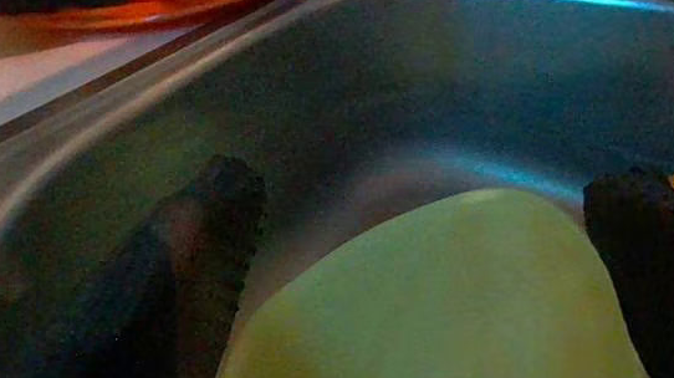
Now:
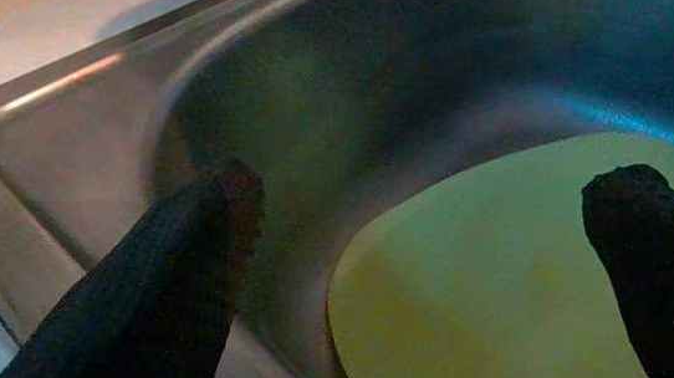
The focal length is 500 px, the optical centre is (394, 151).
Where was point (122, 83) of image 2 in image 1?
out of view
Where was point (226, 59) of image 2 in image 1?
[86, 160]
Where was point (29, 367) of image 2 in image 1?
on the gripper
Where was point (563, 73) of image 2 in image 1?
[447, 131]
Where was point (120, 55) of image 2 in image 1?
out of view
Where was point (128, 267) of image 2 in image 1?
on the gripper
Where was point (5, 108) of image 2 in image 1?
out of view
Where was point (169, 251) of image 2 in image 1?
on the gripper
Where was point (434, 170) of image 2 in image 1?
[329, 238]
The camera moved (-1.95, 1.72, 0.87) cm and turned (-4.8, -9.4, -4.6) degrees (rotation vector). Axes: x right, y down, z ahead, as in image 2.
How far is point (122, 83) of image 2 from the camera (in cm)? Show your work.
Same point in image 1: out of view, so can't triangulate
Depth by eye ~ 19.1 cm
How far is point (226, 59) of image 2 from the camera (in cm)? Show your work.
Same point in image 1: (86, 160)
Lens distortion: small
Without the rotation = (86, 160) rotated by (4.8, 9.4, 4.6) degrees = (191, 99)
Parallax in y = 99 - 59 = 40 px
Pixels from centre = 99 - 151 = -52 px
Depth = (focal length * move down - pixels from centre * move ahead) / parallax = (500 * 1.72 - (-52) * 0.87) / 40 = (860 - (-45.24)) / 40 = 905.24 / 40 = 22.6 cm
